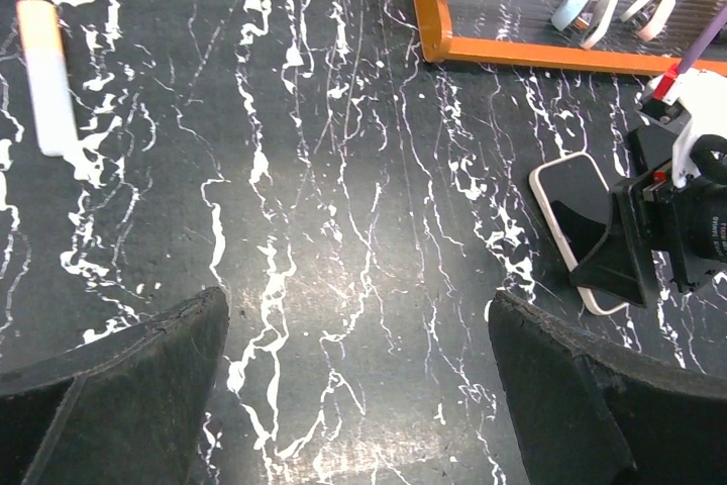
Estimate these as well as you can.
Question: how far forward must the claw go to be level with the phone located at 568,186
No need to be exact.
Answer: About 239 mm, forward only.

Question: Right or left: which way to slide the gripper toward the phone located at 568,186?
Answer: Right, no doubt.

